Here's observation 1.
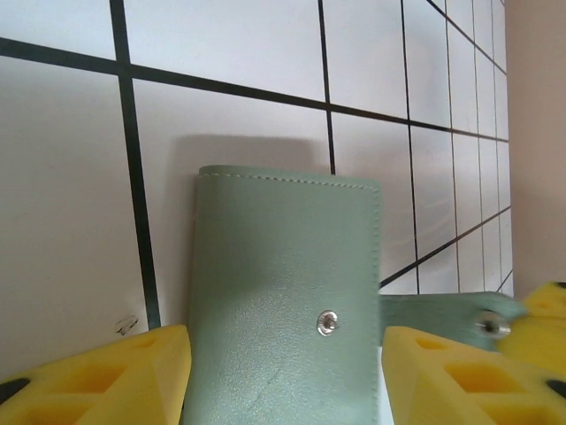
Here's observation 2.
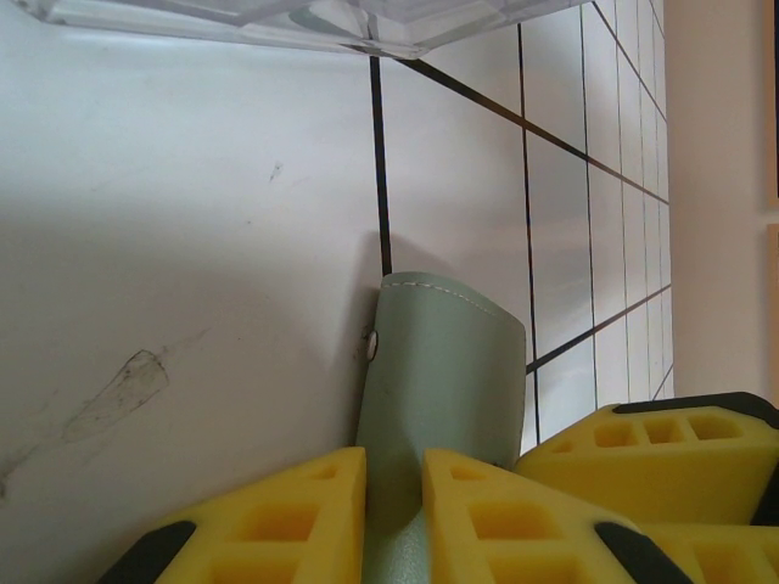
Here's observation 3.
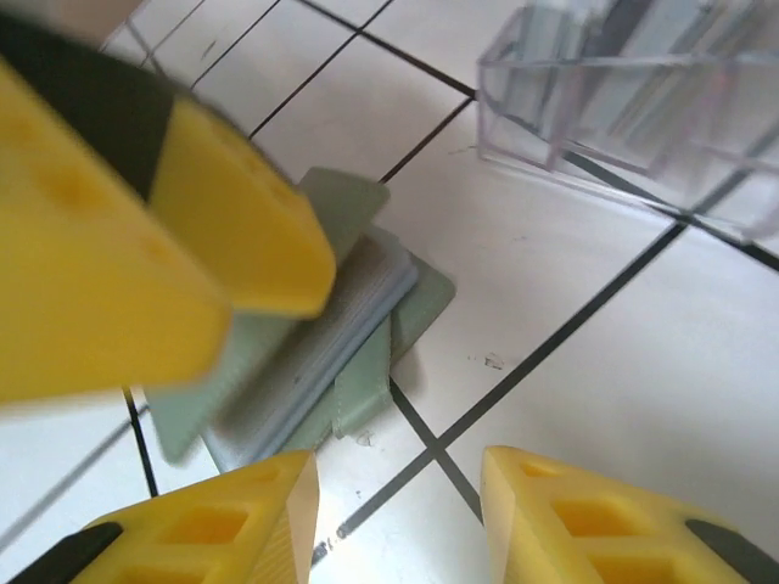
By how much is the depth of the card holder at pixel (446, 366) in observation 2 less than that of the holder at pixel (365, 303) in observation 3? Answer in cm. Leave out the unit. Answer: 5.9
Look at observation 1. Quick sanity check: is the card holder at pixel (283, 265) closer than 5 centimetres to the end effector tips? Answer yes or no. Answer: yes
